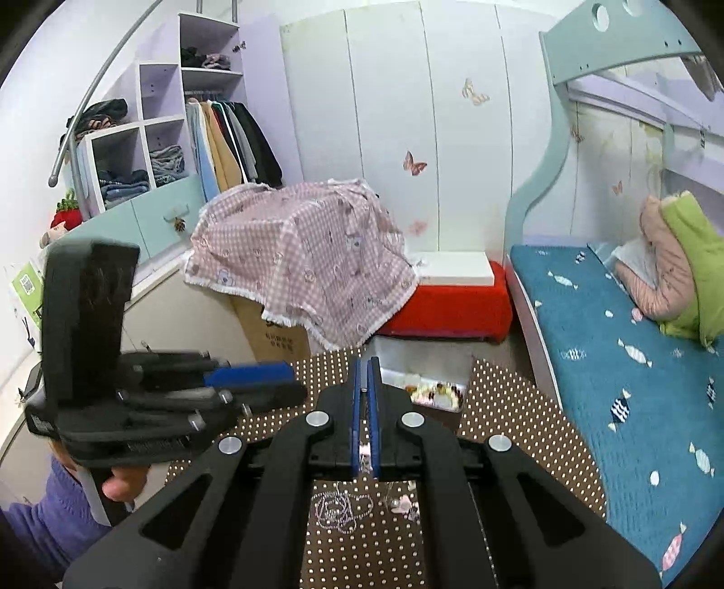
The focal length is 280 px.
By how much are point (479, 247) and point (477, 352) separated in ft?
1.90

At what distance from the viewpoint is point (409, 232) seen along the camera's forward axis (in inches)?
60.11

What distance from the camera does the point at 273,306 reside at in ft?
2.84

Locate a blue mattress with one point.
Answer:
(624, 344)

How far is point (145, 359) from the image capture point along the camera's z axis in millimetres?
146

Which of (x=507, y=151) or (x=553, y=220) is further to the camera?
(x=553, y=220)

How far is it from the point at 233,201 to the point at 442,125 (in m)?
1.06

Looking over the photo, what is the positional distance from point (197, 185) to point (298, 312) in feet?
2.37

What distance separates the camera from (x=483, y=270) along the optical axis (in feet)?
4.19

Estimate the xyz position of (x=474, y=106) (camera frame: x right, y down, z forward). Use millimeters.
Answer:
(557, -931, 1065)

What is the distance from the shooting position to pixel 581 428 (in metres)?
0.48

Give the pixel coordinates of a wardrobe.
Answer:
(150, 150)

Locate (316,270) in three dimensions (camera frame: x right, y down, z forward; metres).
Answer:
(-0.152, -0.086, 0.948)

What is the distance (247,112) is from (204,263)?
0.86 m

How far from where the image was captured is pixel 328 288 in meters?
1.03

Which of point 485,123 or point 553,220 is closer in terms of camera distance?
point 485,123

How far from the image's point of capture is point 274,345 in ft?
3.91

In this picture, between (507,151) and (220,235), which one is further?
(507,151)

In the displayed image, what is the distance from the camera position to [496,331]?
1.31 meters

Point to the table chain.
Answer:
(340, 507)
